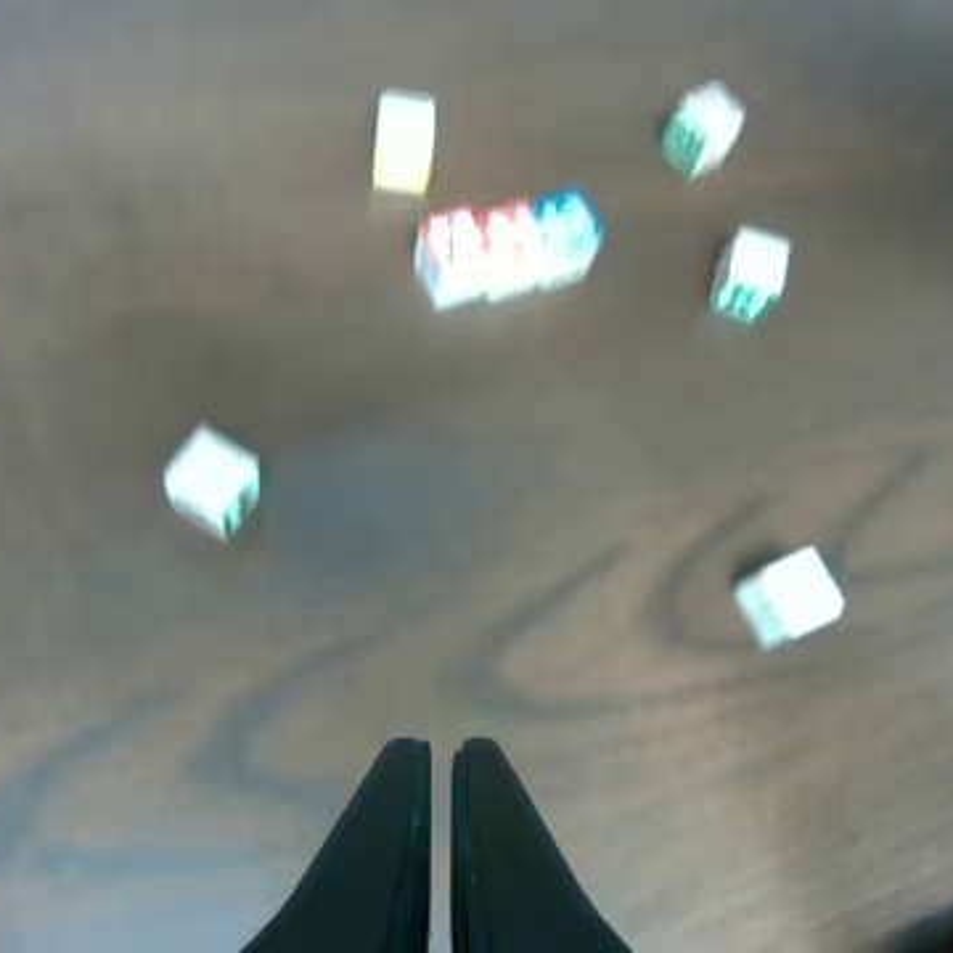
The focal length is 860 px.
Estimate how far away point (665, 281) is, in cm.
48.1
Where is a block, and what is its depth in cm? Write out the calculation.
Location: (213, 464)
Opposite edges: (190, 516), (237, 446)
Apparent size = √((237 − 190)² + (516 − 446)²) = 84 px
Real size ≈ 3.6 cm
Distance from the camera = focal length × real size / apparent size = 860 × 3.6 / 84 = 36.9 cm
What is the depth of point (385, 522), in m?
0.403
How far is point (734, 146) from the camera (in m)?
0.530
